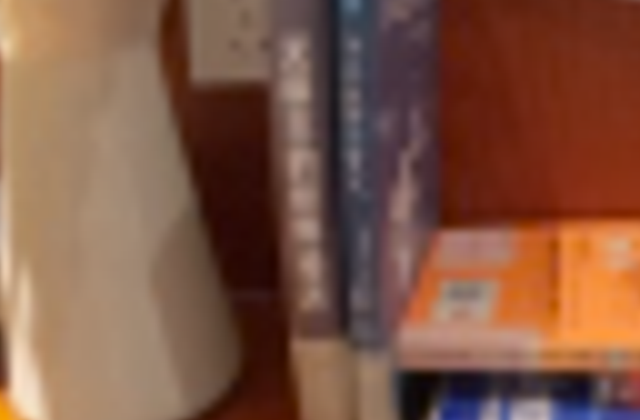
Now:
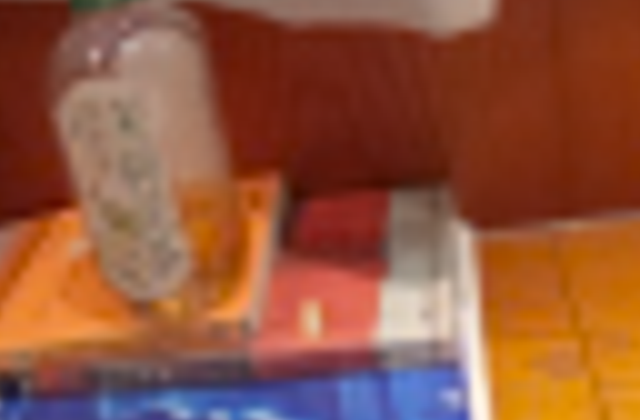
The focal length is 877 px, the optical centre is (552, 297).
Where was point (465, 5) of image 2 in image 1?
out of view
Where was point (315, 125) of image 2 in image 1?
out of view
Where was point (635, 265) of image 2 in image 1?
out of view
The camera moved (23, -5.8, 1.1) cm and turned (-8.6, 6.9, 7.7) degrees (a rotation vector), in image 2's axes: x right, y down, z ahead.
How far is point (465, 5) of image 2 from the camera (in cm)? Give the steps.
Same point in image 1: out of view, so can't triangulate
Depth ≈ 31.9 cm
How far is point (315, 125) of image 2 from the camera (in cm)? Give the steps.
Same point in image 1: out of view, so can't triangulate
Depth ≈ 47.3 cm
